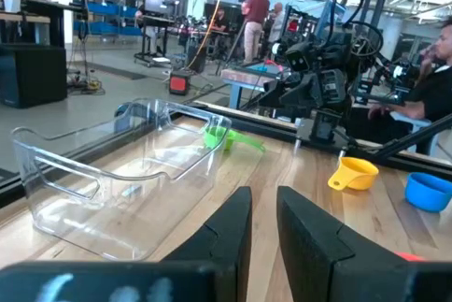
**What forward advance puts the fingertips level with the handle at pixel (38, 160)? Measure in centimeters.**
about 17.0 centimeters

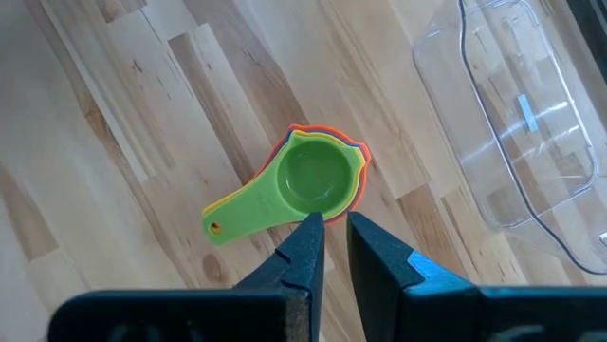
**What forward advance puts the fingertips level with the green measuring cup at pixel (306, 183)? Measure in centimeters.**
about 15.4 centimeters

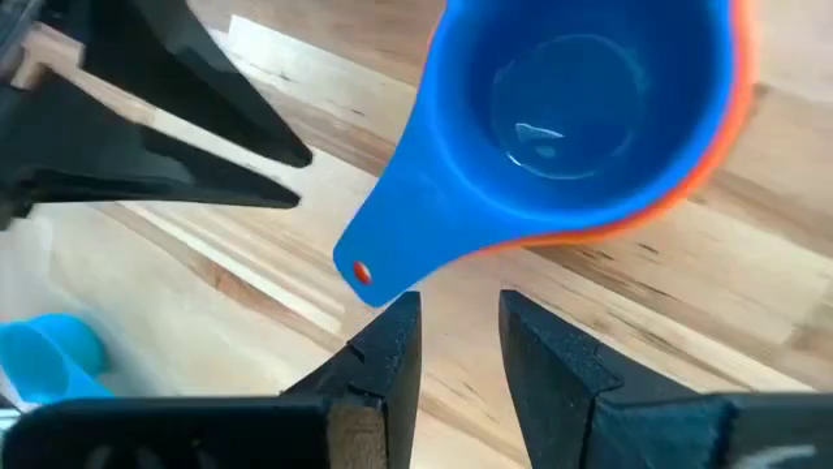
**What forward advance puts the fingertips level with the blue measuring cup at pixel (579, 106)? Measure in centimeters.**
about 5.4 centimeters

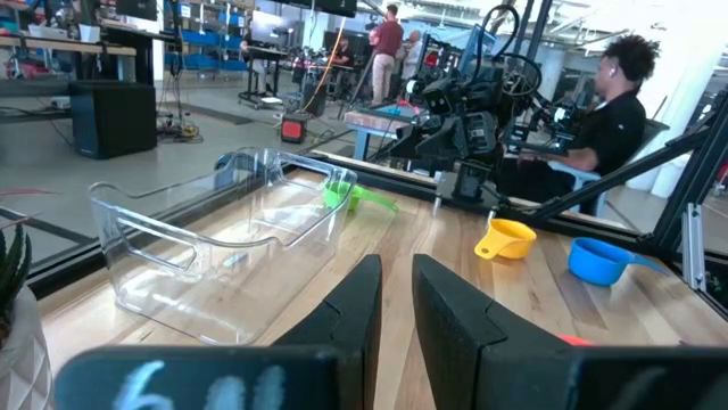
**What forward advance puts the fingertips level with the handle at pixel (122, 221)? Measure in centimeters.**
about 16.9 centimeters

